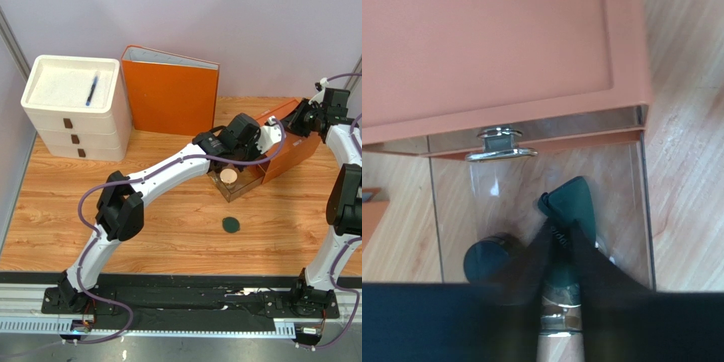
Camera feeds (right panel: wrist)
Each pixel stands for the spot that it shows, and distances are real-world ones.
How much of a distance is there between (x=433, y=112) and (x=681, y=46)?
210mm

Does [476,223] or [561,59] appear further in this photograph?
[476,223]

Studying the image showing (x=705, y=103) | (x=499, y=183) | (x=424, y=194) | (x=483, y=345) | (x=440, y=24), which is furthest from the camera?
(x=424, y=194)

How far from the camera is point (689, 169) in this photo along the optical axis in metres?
0.261

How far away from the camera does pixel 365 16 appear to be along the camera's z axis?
0.571ft

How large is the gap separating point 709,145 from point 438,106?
20.9 cm

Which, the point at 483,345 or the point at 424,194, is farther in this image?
the point at 424,194

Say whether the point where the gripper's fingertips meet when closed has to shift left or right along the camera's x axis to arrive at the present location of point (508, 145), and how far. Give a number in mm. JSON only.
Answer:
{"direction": "left", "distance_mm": 28}

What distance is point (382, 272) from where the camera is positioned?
34.5cm

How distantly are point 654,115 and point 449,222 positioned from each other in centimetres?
21.4

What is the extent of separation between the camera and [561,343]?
293mm

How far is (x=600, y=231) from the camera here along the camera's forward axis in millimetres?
283

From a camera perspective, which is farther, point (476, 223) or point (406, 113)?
point (476, 223)

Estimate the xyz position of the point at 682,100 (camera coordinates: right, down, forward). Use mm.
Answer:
(115, -66, 262)

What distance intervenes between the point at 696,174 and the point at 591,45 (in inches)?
6.63

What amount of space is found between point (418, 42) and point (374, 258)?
0.859 feet

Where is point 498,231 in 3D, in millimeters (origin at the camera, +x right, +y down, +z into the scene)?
(-41, 47, 309)

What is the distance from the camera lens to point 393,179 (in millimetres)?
340

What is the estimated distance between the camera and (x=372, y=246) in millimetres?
348

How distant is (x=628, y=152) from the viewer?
275 mm

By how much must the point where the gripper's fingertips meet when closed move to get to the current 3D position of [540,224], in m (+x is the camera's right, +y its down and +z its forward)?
(-0.011, 0.019, 0.149)

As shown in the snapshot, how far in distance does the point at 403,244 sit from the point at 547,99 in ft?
0.858

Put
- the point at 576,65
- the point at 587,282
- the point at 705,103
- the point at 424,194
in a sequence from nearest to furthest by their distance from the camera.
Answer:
the point at 587,282, the point at 576,65, the point at 705,103, the point at 424,194

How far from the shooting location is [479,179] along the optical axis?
314mm

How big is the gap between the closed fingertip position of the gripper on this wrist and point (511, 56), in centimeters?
8.1

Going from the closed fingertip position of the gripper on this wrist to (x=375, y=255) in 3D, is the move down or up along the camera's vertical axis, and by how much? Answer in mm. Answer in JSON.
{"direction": "down", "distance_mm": 56}

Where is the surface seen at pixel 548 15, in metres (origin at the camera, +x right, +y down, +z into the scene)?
(0.003, -0.074, 0.145)
